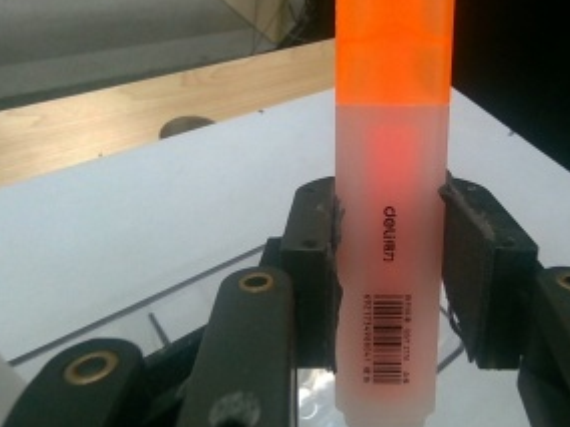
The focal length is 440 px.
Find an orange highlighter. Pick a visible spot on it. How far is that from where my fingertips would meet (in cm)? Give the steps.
Where the fingertips would meet: pixel (380, 237), depth: about 11.4 cm
Orange highlighter: pixel (394, 1), depth: about 8.8 cm
Ahead = object depth - fingertip depth = 8.8 - 11.4 = -2.6 cm
Right of the fingertips: about 0.1 cm
Down from the fingertips: about -5.0 cm
Total distance = sqrt(ahead^2 + right^2 + down^2) = sqrt((-2.6)^2 + 0.1^2 + (-5.0)^2) = 5.6 cm
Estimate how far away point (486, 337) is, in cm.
7.7
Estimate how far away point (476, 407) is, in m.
0.23
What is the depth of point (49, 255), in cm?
23.3
